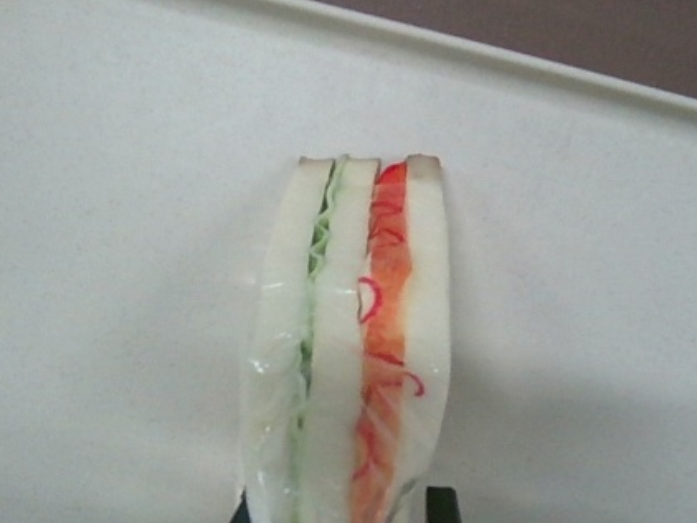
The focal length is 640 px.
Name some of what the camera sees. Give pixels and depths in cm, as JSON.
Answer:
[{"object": "sandwich", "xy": [352, 405], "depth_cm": 12.8}]

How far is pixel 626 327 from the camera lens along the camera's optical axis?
213 millimetres

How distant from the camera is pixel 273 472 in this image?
12.7 cm

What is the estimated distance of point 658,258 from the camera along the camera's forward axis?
21.2 centimetres

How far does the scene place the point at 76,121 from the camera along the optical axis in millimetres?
218

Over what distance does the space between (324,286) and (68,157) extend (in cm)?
12.2

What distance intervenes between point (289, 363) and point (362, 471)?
2.6 centimetres

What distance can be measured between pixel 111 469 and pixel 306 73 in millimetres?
148

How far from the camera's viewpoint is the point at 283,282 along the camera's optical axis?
0.476 feet

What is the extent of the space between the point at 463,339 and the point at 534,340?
0.081ft

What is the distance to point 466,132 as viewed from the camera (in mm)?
214

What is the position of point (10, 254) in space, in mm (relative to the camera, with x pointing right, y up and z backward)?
(-110, 2, -220)

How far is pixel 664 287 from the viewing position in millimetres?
212

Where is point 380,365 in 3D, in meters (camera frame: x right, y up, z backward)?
(0.007, -0.021, -0.130)

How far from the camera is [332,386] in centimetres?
12.9
